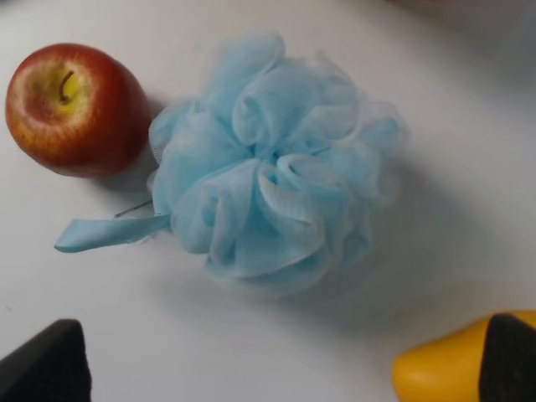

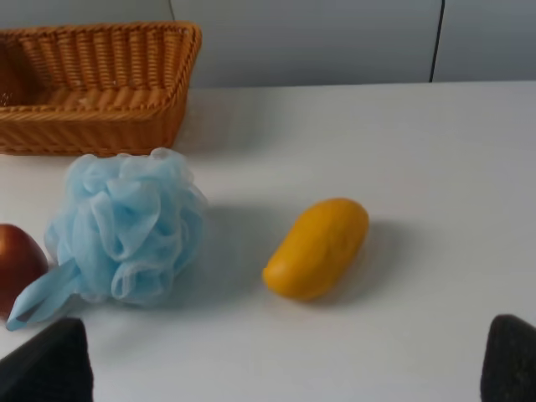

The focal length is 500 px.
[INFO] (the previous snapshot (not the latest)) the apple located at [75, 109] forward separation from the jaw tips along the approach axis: 7.0 inches
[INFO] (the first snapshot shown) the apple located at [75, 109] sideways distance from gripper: 4.2 inches left
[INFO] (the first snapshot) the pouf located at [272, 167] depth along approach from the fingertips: 5.0 inches
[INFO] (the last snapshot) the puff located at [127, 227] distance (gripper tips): 12.3 inches
